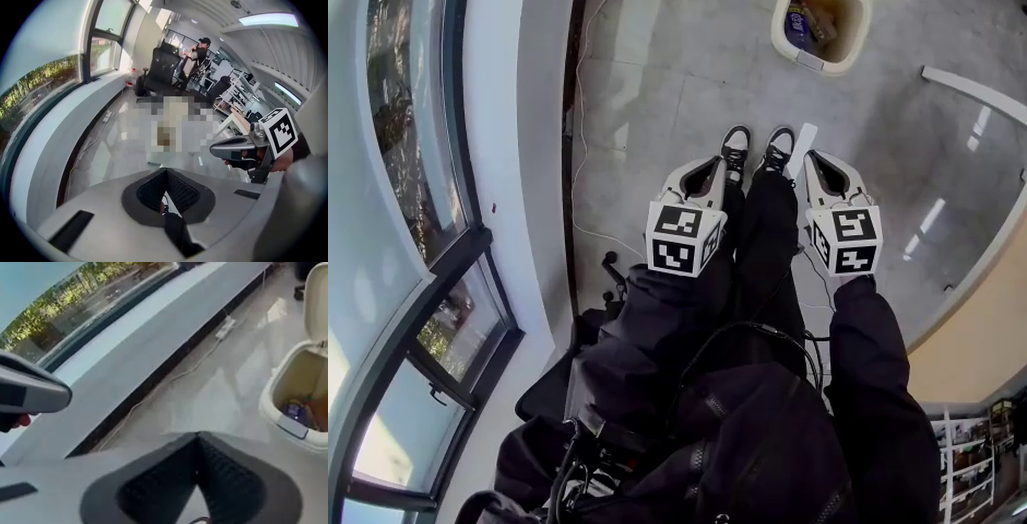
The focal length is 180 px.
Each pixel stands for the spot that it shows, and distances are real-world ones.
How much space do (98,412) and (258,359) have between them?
92.3 cm

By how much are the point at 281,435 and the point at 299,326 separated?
34.41 inches

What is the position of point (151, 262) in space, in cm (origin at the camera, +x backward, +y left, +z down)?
(-105.6, 12.3, -88.6)

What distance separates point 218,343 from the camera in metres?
1.090

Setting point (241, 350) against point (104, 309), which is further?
point (104, 309)

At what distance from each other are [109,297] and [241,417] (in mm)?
1052

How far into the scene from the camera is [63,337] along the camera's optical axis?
41.56 inches

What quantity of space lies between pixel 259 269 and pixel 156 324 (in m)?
1.080

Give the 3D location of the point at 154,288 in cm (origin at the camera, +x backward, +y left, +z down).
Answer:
(-109.5, 8.3, -69.6)

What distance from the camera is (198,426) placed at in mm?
880

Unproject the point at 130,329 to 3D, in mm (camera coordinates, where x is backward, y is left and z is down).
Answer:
(-916, 182, -325)

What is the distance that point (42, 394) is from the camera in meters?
0.153

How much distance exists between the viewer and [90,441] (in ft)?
3.571

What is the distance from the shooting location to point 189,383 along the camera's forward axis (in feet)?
3.398

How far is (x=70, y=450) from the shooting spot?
104.2cm

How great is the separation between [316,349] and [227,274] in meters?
0.938

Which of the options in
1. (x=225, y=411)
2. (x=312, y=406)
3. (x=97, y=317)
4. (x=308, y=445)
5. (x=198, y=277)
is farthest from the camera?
(x=97, y=317)

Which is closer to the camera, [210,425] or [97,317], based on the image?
[210,425]

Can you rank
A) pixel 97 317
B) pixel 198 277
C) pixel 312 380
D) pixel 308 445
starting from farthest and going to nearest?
1. pixel 97 317
2. pixel 198 277
3. pixel 312 380
4. pixel 308 445

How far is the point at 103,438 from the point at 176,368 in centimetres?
61.0

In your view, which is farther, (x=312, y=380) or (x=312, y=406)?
(x=312, y=406)

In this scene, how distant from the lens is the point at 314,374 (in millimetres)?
461

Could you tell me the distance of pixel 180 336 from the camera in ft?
3.478
